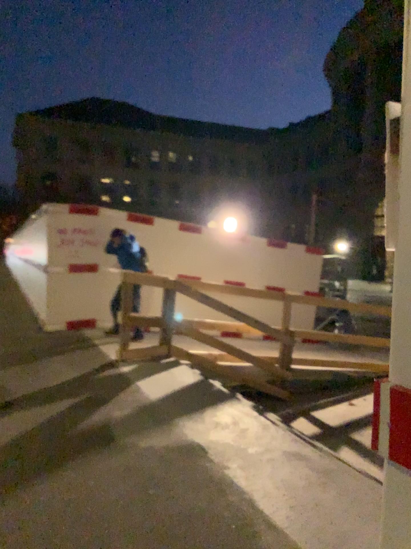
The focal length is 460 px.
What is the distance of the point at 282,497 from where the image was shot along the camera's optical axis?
8.23 feet

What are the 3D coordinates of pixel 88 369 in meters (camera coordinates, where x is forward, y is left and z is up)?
(4.93, 1.25, -1.07)

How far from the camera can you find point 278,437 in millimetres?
3277

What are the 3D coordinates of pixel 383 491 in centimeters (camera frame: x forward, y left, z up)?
(91, -35, -44)

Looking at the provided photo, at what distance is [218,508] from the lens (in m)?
2.40

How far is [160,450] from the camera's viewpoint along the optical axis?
10.1ft

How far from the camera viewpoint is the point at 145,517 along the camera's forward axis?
2.33 m

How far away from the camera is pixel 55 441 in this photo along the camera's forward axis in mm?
3217

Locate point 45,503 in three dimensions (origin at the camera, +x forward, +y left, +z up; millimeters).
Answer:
(2469, 856, -1260)

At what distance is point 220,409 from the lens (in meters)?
3.80

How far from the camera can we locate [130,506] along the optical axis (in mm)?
2432

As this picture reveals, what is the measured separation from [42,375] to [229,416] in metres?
2.10

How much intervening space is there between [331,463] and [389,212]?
94.8 inches

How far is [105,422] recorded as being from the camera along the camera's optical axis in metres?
3.55
